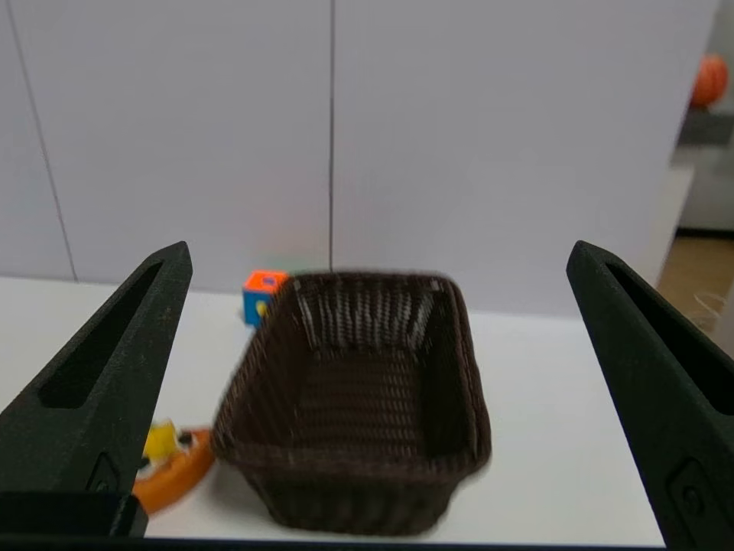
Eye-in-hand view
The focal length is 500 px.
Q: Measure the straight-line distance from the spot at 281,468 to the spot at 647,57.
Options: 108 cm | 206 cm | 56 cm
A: 56 cm
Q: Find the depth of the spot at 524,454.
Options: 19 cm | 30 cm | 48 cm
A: 48 cm
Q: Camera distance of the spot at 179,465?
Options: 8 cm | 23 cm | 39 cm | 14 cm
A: 39 cm
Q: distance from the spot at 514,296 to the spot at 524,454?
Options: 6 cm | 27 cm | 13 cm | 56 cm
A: 27 cm
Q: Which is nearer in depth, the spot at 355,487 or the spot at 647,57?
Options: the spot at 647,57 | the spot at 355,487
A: the spot at 355,487
